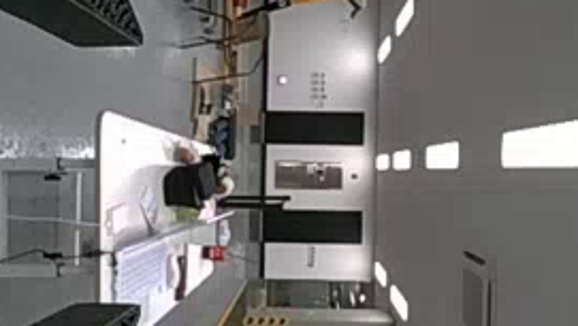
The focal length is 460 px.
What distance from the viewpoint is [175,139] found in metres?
1.61

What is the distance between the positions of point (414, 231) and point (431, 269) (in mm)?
1024

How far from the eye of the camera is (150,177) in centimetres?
136.8

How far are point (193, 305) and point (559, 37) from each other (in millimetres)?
4048

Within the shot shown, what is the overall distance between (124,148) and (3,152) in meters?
0.94

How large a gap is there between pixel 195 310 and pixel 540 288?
3.35 m

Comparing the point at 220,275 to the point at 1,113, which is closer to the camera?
the point at 1,113

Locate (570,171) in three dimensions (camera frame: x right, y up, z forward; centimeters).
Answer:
(167.5, -5.0, 265.5)

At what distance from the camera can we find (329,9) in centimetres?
985.0

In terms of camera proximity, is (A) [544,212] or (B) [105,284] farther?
(A) [544,212]

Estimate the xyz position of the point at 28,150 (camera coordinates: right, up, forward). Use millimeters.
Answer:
(-1096, 53, 1991)

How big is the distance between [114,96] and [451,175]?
142.17 inches

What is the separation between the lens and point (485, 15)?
414.0 centimetres

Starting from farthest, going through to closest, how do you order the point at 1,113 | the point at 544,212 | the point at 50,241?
the point at 544,212
the point at 50,241
the point at 1,113

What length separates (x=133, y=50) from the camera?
121.72 inches

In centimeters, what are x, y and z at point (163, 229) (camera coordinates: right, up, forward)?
(-39.6, -21.0, 147.5)

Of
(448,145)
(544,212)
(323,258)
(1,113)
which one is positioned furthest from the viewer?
(323,258)

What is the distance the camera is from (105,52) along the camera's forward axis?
268.4 centimetres

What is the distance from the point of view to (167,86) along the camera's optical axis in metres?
3.77

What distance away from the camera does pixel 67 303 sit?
2.25 m

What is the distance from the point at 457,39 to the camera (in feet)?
16.21

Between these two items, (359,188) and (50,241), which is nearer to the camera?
(50,241)

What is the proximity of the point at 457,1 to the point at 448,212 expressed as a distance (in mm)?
2298
